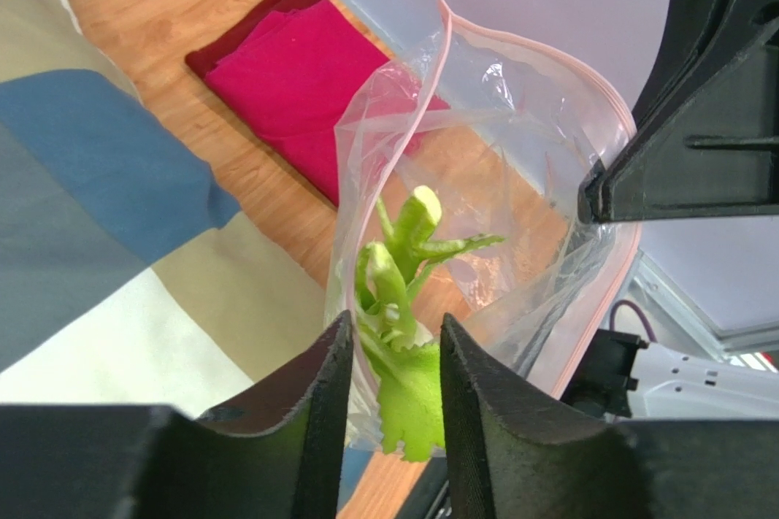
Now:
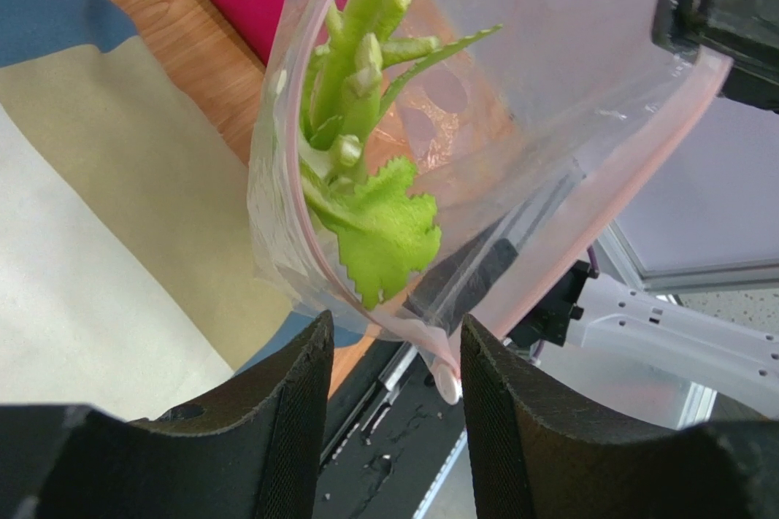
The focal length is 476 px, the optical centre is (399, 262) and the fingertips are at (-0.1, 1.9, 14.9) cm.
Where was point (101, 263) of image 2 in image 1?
[227, 386]
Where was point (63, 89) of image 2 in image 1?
[198, 264]
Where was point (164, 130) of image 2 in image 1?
[264, 280]
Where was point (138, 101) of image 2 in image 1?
[245, 262]
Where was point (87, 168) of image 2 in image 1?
[215, 317]
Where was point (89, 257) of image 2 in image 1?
[219, 383]
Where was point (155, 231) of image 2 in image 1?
[262, 357]
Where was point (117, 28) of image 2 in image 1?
[227, 208]
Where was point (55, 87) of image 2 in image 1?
[193, 264]
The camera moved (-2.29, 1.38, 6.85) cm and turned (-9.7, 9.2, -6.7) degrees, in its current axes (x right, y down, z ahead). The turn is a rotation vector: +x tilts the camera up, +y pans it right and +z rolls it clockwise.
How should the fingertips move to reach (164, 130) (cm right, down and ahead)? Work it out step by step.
Match in image 1: (264, 280)
Lens distortion: small
Without the rotation = (264, 280) rotated by (9.7, -9.2, 6.7) degrees = (178, 176)
Disparity in y = 176 - 130 = 46 px
Pixels from centre = 176 - 262 = -86 px
Depth = (focal length * move down - pixels from centre * move ahead) / disparity = (476 * 1.38 - (-86) * 6.85) / 46 = (656.88 - (-589.1)) / 46 = 1245.98 / 46 = 27.1 cm
Right of the camera: about -13.6 cm
Down from the camera: about -7.7 cm
Offset = (right, down, depth) - fingertips = (-13.6, -7.7, 27.1) - (-0.1, 1.9, 14.9) = (-13.5, -9.6, 12.2) cm
Between the fingers? no
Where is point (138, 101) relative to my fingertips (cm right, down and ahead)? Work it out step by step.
Match in image 1: (245, 262)
Lens distortion: small
Without the rotation = (245, 262) rotated by (9.7, -9.2, 6.7) degrees = (157, 153)
Disparity in y = 153 - 101 = 52 px
Pixels from centre = 153 - 262 = -109 px
Depth = (focal length * move down - pixels from centre * move ahead) / disparity = (476 * 1.38 - (-109) * 6.85) / 52 = (656.88 - (-746.65)) / 52 = 1403.53 / 52 = 27.0 cm
Right of the camera: about -15.0 cm
Down from the camera: about -9.3 cm
Offset = (right, down, depth) - fingertips = (-15.0, -9.3, 27.0) - (-0.1, 1.9, 14.9) = (-14.9, -11.2, 12.1) cm
Between the fingers? no
